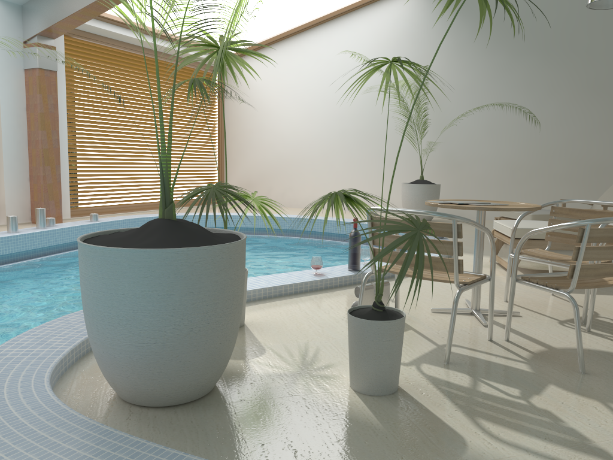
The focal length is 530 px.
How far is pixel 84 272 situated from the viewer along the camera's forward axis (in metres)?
1.96

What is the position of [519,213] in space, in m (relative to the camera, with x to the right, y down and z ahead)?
(2.50, -0.19, 6.23)

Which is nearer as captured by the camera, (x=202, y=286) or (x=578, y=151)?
(x=202, y=286)

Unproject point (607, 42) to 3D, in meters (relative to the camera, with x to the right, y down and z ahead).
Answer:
(4.76, -2.96, 8.41)

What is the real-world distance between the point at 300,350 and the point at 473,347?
0.92 meters

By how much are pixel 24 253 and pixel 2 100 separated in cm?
238

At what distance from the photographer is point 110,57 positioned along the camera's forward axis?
31.0 feet

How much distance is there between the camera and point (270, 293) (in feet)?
12.3

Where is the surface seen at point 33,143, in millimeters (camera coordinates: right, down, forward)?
(-3893, -1235, 7579)

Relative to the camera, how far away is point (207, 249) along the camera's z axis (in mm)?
1924

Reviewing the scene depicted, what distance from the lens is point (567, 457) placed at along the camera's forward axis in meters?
1.76

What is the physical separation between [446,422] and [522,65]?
8466mm

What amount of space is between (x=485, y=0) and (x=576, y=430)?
1.62 m

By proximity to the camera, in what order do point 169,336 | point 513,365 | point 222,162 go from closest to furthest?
point 169,336
point 513,365
point 222,162

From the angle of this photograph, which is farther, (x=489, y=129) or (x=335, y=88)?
(x=335, y=88)

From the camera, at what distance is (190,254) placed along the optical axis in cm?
189

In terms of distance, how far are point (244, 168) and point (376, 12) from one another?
4.26 metres

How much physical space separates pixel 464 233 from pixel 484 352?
5092 millimetres

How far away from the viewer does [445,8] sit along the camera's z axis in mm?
2188

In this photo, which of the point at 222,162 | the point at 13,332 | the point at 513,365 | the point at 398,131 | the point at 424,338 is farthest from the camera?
the point at 222,162

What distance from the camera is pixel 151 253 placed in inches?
72.6

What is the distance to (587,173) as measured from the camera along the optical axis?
8.72 m

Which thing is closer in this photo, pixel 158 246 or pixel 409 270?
pixel 158 246
